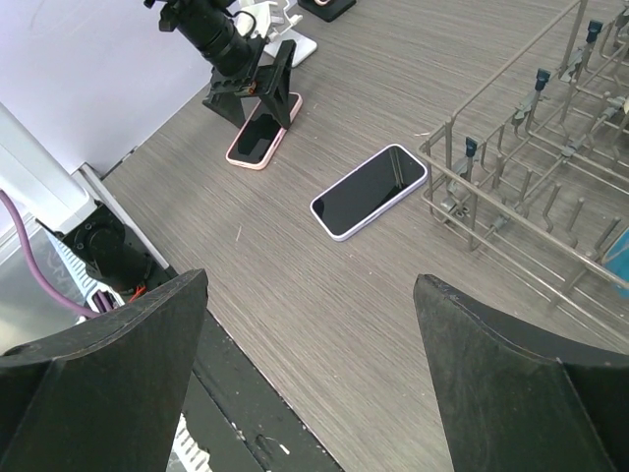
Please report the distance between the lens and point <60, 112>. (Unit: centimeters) 66.1 cm.
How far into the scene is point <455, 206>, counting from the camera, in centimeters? 42.6 cm.
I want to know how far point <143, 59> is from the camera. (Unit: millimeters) 701 mm.
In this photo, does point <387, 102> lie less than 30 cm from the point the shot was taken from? No.
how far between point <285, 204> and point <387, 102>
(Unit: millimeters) 217 mm.
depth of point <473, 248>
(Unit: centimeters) 43.3 cm.
